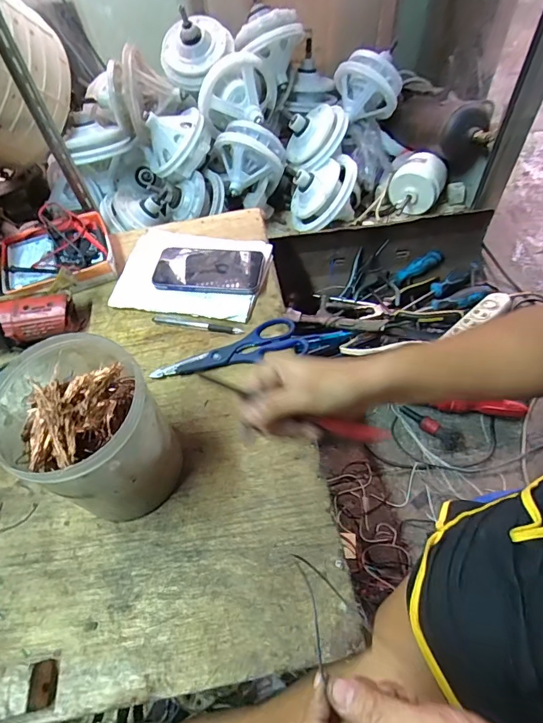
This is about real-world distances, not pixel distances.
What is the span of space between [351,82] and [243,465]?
0.818 m

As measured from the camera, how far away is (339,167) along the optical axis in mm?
864

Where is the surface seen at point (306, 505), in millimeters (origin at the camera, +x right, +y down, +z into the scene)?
(38, 159, 491)

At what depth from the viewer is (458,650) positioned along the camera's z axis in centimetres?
43.0

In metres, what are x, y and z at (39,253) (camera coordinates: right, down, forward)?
(-0.361, -0.168, 0.691)

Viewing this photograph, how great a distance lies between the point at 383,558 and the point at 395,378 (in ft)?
1.632

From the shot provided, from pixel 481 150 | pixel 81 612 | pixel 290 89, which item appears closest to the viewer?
pixel 81 612

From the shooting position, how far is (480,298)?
82.7 centimetres

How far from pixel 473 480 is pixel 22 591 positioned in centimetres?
70.5

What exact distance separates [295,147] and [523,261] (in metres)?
0.612

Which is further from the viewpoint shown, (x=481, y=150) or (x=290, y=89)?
(x=290, y=89)

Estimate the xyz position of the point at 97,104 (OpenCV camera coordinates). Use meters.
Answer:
(-0.338, -0.501, 0.862)

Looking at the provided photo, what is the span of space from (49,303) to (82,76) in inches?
24.81

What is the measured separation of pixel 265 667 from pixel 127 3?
3.969 feet

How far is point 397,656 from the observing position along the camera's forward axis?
419mm

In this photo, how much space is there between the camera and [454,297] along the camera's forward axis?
838 mm

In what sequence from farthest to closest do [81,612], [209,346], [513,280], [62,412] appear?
1. [513,280]
2. [209,346]
3. [81,612]
4. [62,412]

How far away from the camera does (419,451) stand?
2.739ft

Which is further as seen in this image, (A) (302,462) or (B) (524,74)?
(B) (524,74)

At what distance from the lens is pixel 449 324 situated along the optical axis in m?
0.836

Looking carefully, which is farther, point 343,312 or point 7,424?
point 343,312

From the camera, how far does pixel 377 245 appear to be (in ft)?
2.883

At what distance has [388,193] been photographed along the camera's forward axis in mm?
916
